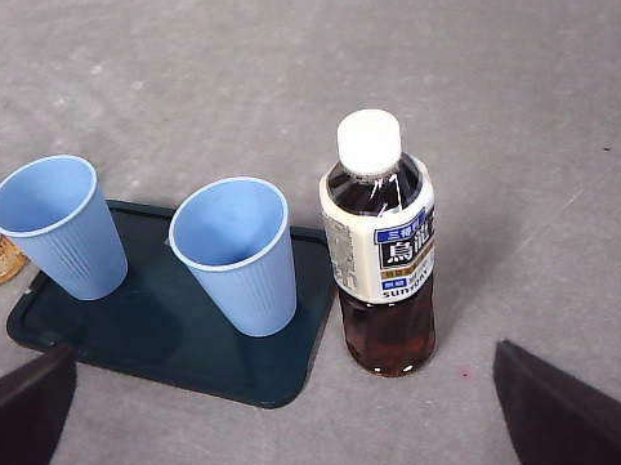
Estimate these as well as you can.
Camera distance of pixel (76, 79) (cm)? 73
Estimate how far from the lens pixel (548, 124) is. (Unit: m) 0.56
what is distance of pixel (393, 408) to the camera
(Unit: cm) 41
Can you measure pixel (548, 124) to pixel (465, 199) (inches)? 5
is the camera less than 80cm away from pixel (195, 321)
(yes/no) Yes
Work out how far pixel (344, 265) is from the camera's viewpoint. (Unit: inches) 13
